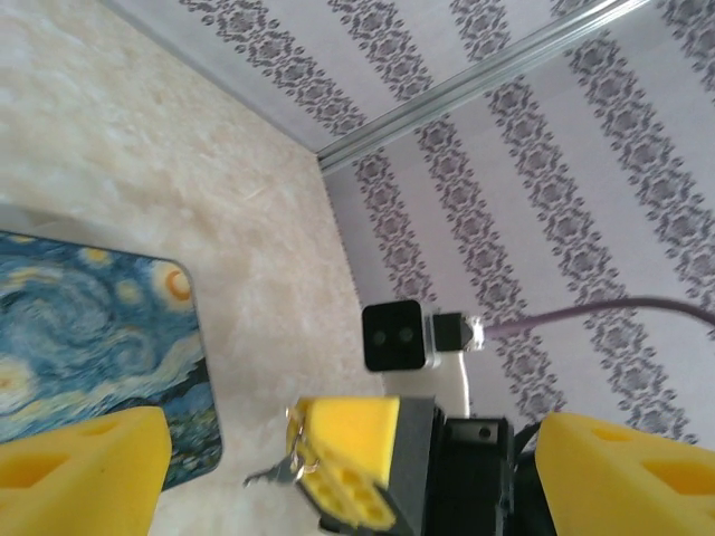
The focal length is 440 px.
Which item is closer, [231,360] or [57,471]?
[57,471]

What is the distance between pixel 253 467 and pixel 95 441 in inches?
13.19

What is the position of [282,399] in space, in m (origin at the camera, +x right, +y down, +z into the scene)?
(-0.069, 0.130, 0.448)

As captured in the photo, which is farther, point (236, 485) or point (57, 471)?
point (236, 485)

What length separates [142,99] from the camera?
0.427 meters

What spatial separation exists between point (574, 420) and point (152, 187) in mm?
397

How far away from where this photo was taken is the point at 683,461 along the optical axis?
0.071 metres

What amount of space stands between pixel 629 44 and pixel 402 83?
350 mm

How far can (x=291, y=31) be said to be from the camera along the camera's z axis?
0.578m

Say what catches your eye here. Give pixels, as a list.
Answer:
- key (266, 476)

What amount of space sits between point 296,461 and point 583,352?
591 mm

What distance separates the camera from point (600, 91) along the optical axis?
0.677m

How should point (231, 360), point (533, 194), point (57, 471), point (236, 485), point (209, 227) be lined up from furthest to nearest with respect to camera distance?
1. point (533, 194)
2. point (209, 227)
3. point (231, 360)
4. point (236, 485)
5. point (57, 471)

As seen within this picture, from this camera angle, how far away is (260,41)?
0.579 metres

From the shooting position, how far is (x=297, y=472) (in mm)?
182

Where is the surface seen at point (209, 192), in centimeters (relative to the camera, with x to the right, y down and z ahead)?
(-15.1, -8.5, 47.1)

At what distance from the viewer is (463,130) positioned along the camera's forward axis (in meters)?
0.769

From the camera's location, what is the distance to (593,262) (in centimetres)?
65.1
